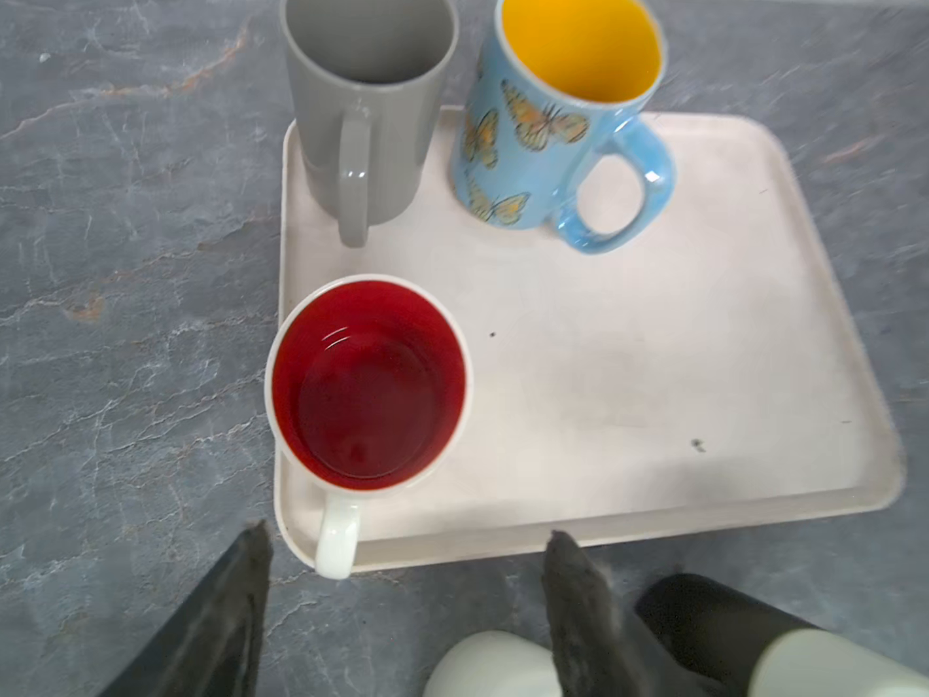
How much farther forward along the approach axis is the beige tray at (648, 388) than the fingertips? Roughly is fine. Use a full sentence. Counting only the direction the gripper points, the beige tray at (648, 388) is ahead of the jaw tips by 16 centimeters.
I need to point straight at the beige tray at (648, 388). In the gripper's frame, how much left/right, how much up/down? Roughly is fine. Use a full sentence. Aligning the claw with the beige tray at (648, 388) in the gripper frame takes 16 centimeters right and 8 centimeters down.
